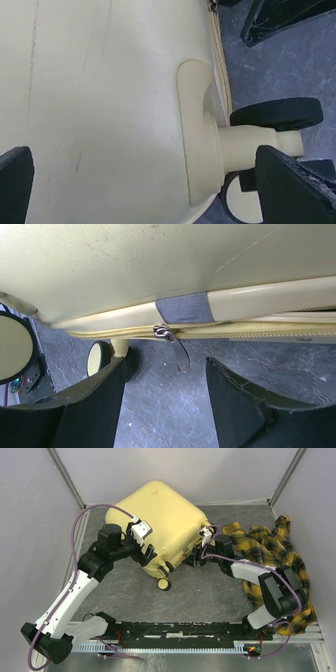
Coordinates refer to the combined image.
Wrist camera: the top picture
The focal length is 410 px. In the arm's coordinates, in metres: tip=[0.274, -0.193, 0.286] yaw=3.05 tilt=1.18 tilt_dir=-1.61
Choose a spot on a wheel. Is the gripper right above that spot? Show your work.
Wheel: at (277, 114)
Spot straight below the gripper: (156, 172)
Offset right in the picture ≈ 0.066 m
Offset up in the picture ≈ 0.033 m
Picture right, in the arm's axes = (cos(yaw), sin(yaw)) = (cos(3.05), sin(3.05)) = (-0.996, 0.091)
Picture up, in the arm's axes = (-sin(yaw), cos(yaw)) = (-0.091, -0.996)
Move = offset right * picture right + offset up * picture up = 0.066 * (-0.996, 0.091) + 0.033 * (-0.091, -0.996) = (-0.069, -0.027) m
New position = tip + move = (0.274, -0.193) + (-0.069, -0.027) = (0.205, -0.220) m
Distance to move = sqrt((-0.069)^2 + (-0.027)^2) = 0.074 m
Lined up (within 0.02 m)? 0.074 >= 0.02, so no
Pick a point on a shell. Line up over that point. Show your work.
Shell: at (17, 28)
Spot straight below the gripper: (156, 172)
Offset right in the picture ≈ -0.073 m
Offset up in the picture ≈ 0.077 m
Picture right, in the arm's axes = (cos(yaw), sin(yaw)) = (cos(3.05), sin(3.05)) = (-0.996, 0.091)
Picture up, in the arm's axes = (-sin(yaw), cos(yaw)) = (-0.091, -0.996)
Move = offset right * picture right + offset up * picture up = -0.073 * (-0.996, 0.091) + 0.077 * (-0.091, -0.996) = (0.066, -0.083) m
New position = tip + move = (0.274, -0.193) + (0.066, -0.083) = (0.340, -0.276) m
Distance to move = sqrt(0.066^2 + (-0.083)^2) = 0.106 m
Already lined up (within 0.02 m)? 0.106 >= 0.02, so no
